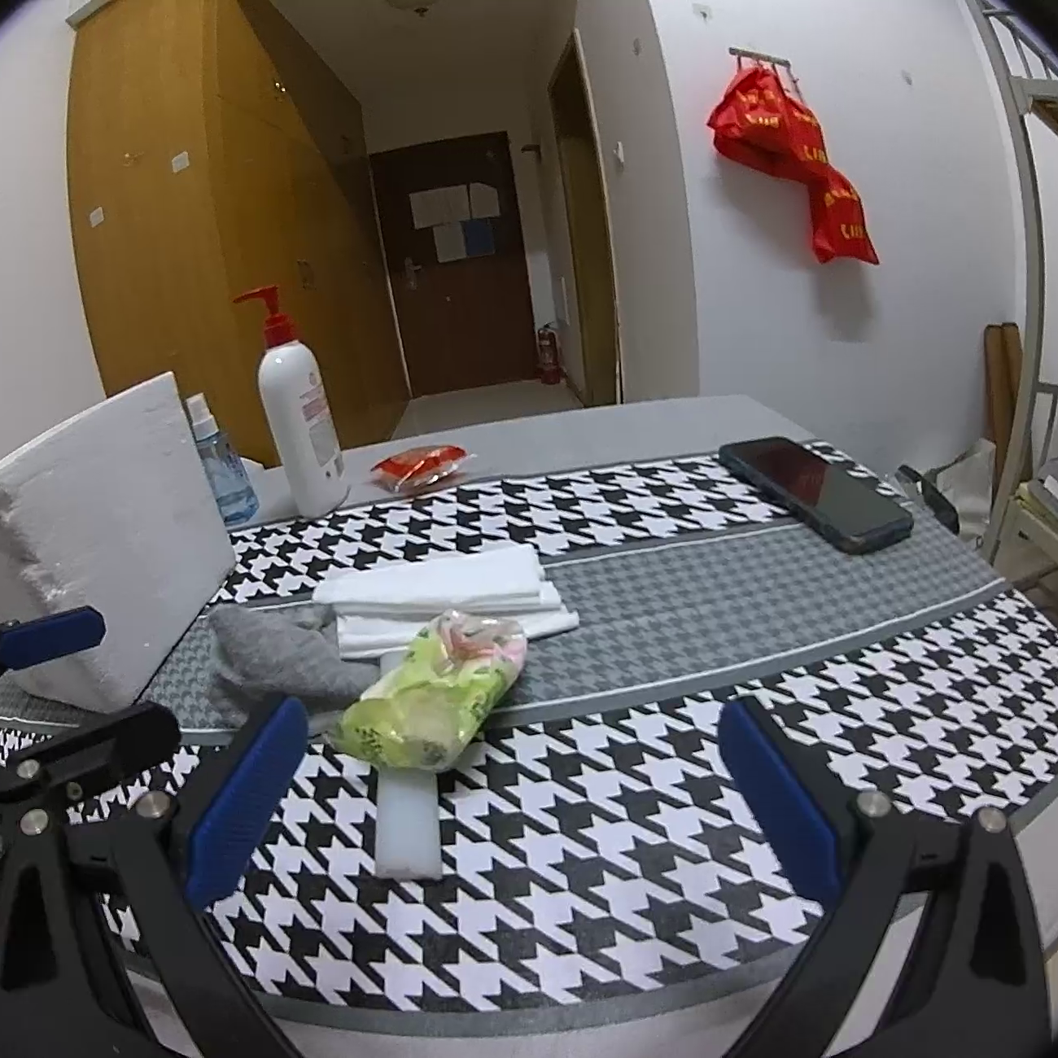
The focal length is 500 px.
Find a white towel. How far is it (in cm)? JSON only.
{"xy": [490, 582], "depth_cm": 26.0}
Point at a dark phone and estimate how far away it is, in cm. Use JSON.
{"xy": [851, 516], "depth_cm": 27.1}
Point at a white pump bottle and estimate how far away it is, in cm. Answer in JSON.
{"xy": [290, 383], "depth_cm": 34.3}
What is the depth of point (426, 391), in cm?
380.9
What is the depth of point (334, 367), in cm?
206.2
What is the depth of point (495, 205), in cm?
303.6
